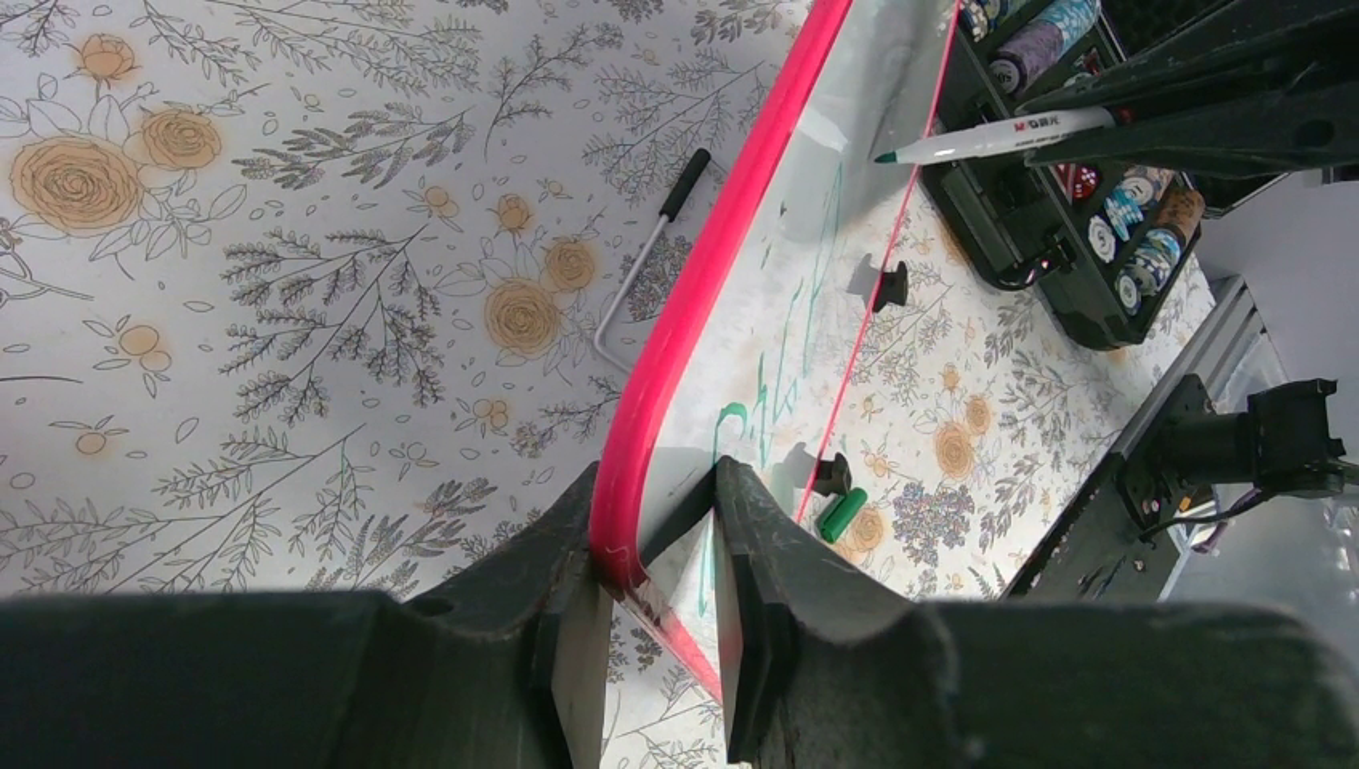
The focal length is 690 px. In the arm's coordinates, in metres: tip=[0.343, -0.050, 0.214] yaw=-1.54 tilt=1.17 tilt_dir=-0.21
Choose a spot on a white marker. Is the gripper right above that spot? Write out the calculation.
White marker: at (1016, 135)
Where the gripper would land: (469, 521)
Offset right in the image ≈ 0.121 m
Offset up in the image ≈ 0.117 m
Image right, in the arm's axes = (cos(yaw), sin(yaw)) = (cos(-1.54), sin(-1.54)) = (0.031, -1.000)
Image up, in the arm's axes = (-sin(yaw), cos(yaw)) = (1.000, 0.031)
Move = offset right × image right + offset up × image up = 0.121 × (0.031, -1.000) + 0.117 × (1.000, 0.031) = (0.121, -0.117) m
Target = tip + move = (0.343, -0.050) + (0.121, -0.117) = (0.464, -0.167) m
Length of the move = √(0.121² + (-0.117)²) = 0.168 m
Lined up (within 0.02 m)? 0.168 ≥ 0.02, so no
